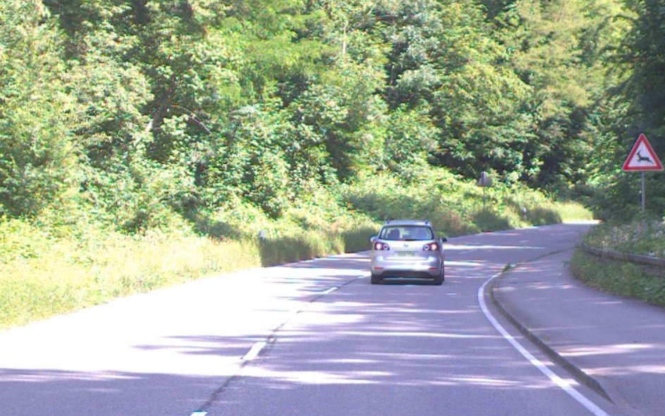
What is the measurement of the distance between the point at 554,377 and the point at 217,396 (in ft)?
15.3

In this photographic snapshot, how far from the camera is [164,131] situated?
6639cm

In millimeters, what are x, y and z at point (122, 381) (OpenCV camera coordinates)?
(-2119, 1741, 24250)

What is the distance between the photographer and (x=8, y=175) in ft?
180

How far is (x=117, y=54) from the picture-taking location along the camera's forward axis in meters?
63.9

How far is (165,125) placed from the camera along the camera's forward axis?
66.7 m

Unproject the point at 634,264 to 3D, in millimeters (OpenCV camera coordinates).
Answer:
(5812, 1090, 46178)

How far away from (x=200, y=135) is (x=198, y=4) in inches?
305

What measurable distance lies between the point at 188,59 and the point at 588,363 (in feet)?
166

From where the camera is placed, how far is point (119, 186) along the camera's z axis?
213 ft

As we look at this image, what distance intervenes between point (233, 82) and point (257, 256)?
11.9 m

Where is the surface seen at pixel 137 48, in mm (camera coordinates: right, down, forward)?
(-5182, -4210, 64178)

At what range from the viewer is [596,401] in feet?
73.5

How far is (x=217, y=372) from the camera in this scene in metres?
25.9

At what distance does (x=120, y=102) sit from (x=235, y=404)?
4295cm

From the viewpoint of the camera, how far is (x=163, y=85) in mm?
64425

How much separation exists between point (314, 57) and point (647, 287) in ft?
121

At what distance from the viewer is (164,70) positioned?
67.5 meters
